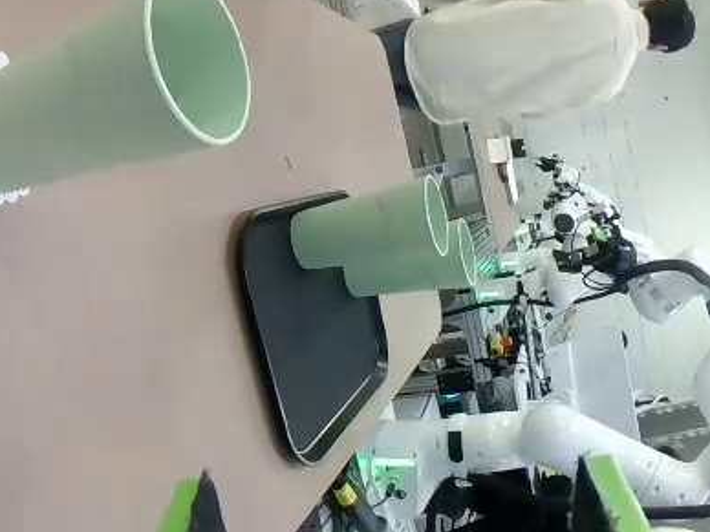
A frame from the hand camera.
### is pixel [15, 516] closer than 8 inches to the camera
no

### is pixel [319, 106] closer than 72 inches to the camera
yes

### is pixel [10, 514] closer than 30 inches to the camera
yes

### is pixel [335, 306] closer than 20 inches to the camera
no

### is pixel [469, 302] closer than 200 inches to the camera
yes

### is pixel [385, 456] closer than 74 inches to the camera
yes

